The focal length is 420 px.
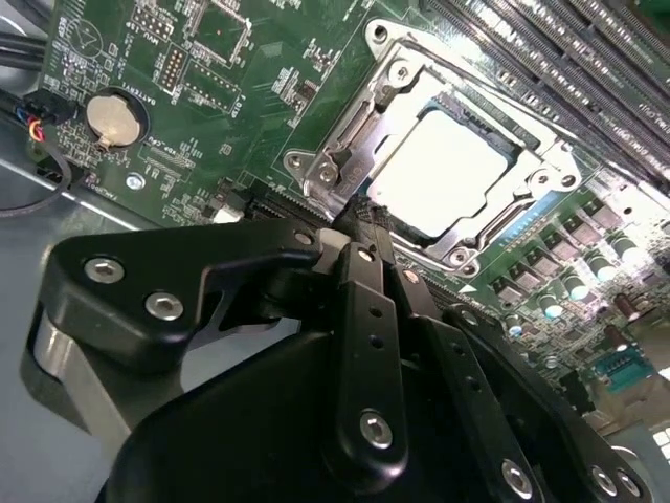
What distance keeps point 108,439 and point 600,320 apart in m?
0.22

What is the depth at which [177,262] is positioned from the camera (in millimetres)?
81

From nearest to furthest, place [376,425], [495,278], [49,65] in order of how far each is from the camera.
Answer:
1. [376,425]
2. [49,65]
3. [495,278]

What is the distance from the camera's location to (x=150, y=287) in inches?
2.86

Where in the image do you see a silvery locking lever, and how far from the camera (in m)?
(351, 137), 0.154 m

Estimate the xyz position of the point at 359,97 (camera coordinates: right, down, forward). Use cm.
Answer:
(0.9, -5.4, 14.7)

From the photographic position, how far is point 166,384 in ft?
0.23

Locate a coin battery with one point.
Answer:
(113,117)

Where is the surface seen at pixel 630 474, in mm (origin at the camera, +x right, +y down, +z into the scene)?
(59, 45, 82)

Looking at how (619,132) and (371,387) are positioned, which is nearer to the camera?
(371,387)

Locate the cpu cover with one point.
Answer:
(393, 88)

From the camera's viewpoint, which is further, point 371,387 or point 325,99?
point 325,99

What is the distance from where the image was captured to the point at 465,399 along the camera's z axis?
0.08 meters

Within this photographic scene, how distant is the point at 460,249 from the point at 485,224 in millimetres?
15

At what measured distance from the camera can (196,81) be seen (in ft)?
0.49

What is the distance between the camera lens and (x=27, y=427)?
26.8cm

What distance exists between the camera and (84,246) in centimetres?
7.3

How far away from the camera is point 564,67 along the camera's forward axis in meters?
0.14

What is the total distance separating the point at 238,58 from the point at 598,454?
15.2cm
